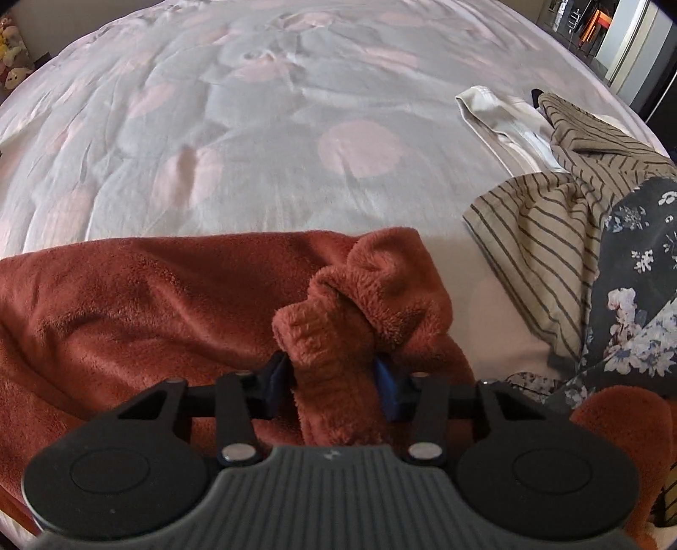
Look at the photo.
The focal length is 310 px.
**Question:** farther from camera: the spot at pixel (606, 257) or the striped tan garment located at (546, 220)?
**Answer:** The striped tan garment located at (546, 220) is the farther one.

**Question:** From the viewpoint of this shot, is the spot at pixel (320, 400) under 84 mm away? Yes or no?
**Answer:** No.

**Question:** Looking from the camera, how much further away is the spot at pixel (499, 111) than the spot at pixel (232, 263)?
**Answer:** Just about 68 mm.

